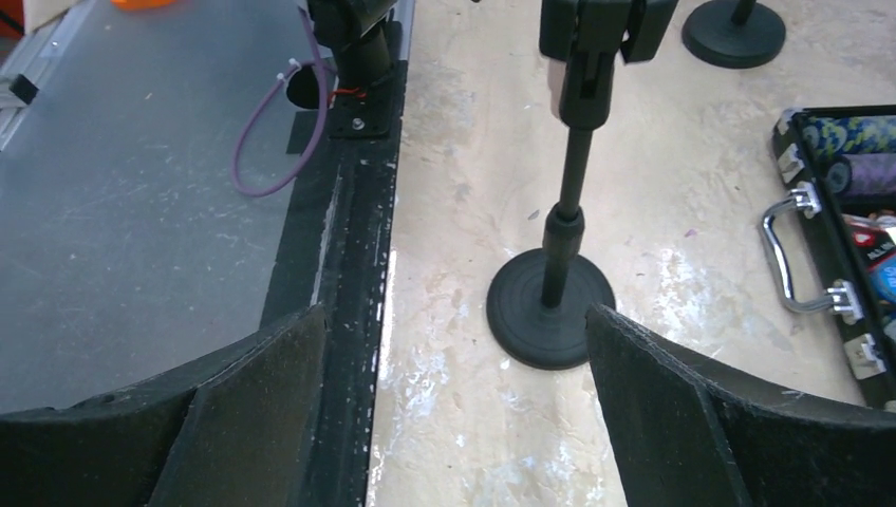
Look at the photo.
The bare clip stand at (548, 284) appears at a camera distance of 347 millimetres.
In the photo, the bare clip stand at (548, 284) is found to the right of the gripper.
